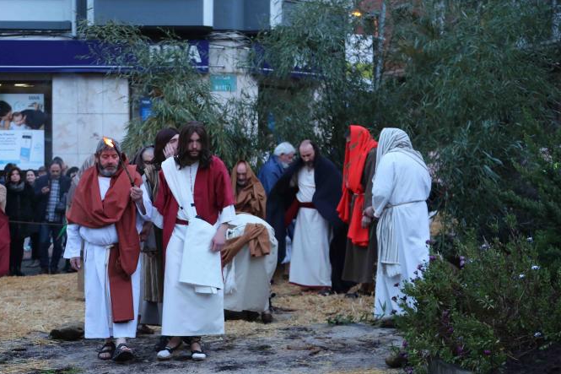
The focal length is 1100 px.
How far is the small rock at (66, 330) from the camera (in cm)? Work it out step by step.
Edge pixels: (49, 333), (84, 331)
True size ≈ 32.8 cm
Apparent size = √((84 − 49)² + (333 − 331)²) = 35 px
Depth = focal length × true size / apparent size = 1100 × 32.8 / 35 = 1030.9 cm
